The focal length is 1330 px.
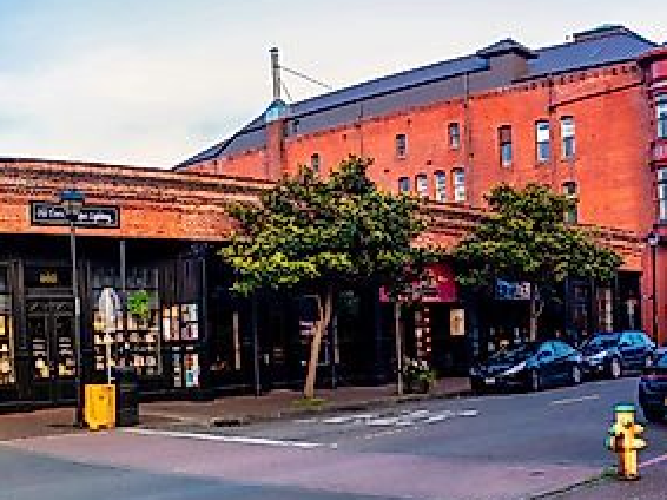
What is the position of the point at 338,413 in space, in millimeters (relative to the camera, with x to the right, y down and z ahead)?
(113, 3492, 28766)

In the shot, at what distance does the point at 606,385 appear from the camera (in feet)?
116

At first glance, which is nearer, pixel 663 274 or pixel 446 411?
pixel 446 411

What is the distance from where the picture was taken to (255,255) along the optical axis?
31245 millimetres

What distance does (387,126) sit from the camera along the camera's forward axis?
226ft

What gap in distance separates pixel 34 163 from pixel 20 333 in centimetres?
374

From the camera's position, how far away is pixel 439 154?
6612 cm

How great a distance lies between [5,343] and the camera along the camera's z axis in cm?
2969

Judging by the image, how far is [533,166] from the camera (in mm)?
61665

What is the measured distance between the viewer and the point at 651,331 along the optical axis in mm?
56502

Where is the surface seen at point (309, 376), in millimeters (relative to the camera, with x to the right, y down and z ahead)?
(-547, 2979, 31900)

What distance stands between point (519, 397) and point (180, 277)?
8.70 m

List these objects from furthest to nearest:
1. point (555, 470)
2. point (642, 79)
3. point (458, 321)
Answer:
point (642, 79), point (458, 321), point (555, 470)

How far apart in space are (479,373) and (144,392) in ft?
29.0

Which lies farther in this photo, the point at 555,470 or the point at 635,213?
the point at 635,213

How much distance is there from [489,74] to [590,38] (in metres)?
5.19

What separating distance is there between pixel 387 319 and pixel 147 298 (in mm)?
9981

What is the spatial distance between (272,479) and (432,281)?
23.1 m

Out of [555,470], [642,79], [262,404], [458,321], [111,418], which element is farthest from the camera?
[642,79]

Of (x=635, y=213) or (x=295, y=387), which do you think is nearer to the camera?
(x=295, y=387)

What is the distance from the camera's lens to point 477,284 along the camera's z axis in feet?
130

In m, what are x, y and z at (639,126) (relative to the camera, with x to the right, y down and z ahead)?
(13.31, -5.37, 57.19)

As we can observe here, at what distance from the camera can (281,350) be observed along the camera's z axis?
115ft
